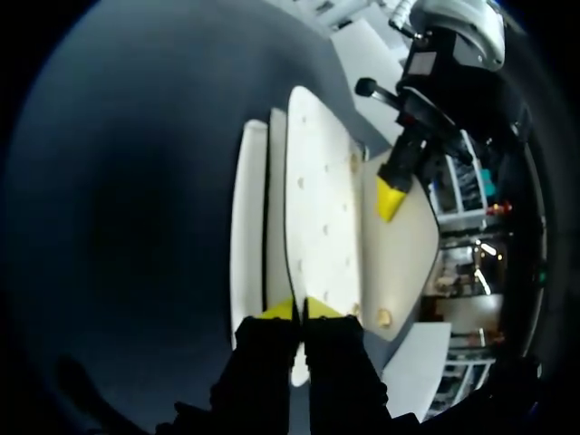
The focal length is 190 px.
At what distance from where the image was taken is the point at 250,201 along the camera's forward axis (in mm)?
146

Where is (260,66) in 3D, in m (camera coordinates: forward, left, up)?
(0.179, 0.049, 0.202)

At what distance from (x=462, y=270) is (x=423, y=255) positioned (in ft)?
13.98

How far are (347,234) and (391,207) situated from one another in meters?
0.05

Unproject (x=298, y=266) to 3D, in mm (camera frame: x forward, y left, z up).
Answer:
(117, 0, -25)

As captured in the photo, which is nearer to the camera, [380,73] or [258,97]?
[258,97]

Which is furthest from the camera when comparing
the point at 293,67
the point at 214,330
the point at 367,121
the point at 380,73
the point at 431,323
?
the point at 431,323

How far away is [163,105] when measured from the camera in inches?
4.02

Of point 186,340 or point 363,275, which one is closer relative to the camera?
point 186,340

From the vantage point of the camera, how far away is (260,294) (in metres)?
0.14

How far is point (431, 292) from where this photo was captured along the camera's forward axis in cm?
327.8

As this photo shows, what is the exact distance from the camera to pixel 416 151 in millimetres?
129

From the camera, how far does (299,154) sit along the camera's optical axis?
136mm

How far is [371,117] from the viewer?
391mm

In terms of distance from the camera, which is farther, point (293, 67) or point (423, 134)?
point (293, 67)

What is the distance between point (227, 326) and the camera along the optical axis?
0.12 meters

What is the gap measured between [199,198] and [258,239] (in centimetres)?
5.4

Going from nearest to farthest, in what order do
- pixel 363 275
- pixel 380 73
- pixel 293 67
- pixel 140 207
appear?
pixel 140 207, pixel 363 275, pixel 293 67, pixel 380 73

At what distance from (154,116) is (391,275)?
24.0 centimetres

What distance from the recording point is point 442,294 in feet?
10.10

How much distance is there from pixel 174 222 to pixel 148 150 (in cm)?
5.6

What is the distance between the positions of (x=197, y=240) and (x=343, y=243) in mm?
118

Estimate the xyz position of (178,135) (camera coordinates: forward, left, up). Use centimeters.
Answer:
(11.3, 9.1, 6.8)
